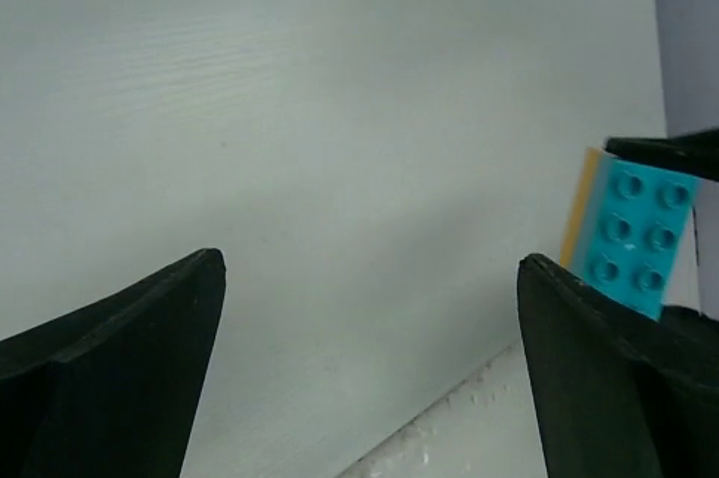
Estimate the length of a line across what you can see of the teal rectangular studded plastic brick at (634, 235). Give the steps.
Physical span ≈ 3.3 cm
Edges: (584, 221), (677, 248)
Span in pixels = √((677 - 584)² + (248 - 221)²) = 97 px
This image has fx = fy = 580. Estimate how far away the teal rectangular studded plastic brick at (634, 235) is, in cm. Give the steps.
Distance = focal length · physical span / span in pixels = 580 · 3.3 / 97 = 19.7 cm
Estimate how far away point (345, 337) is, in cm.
42.7
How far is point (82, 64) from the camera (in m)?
0.30
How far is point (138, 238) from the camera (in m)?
0.33
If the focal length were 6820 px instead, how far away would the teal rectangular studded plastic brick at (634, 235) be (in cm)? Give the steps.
Distance = focal length · physical span / span in pixels = 6820 · 3.3 / 97 = 232.0 cm
